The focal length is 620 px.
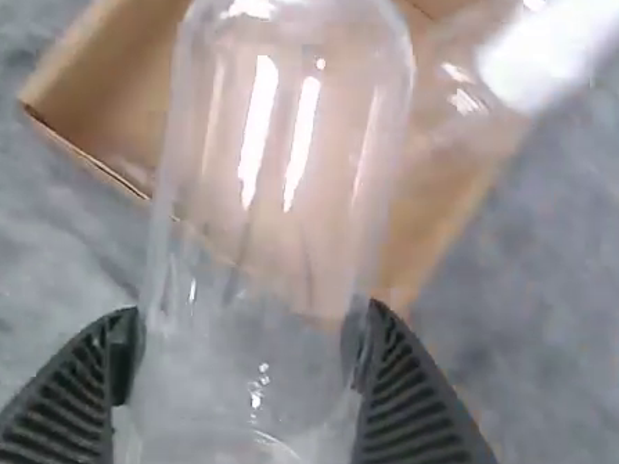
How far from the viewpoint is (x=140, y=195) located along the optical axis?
0.820 feet

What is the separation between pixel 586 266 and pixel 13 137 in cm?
25.8

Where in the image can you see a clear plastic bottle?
[285,166]

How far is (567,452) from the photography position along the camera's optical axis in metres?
0.280

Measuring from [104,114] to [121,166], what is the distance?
24 mm

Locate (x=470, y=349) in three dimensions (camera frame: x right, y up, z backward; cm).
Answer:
(7.0, -5.1, -27.8)

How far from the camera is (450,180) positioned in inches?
10.73

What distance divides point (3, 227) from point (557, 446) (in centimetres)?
25.1

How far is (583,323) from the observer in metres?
0.290

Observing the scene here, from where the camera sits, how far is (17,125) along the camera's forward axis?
0.832ft

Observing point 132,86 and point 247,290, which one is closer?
point 247,290

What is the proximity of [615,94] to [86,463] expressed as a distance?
302 millimetres

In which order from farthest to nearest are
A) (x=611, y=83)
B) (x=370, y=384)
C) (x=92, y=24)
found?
(x=611, y=83) → (x=92, y=24) → (x=370, y=384)

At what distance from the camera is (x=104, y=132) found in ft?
0.871

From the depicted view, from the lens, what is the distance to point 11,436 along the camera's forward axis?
88 millimetres

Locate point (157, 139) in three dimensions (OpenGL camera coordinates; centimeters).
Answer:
(-6.7, 4.1, -26.9)

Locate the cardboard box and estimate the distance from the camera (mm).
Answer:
(99, 71), 253 mm

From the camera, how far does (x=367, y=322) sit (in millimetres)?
130

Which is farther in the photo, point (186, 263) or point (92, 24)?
point (92, 24)
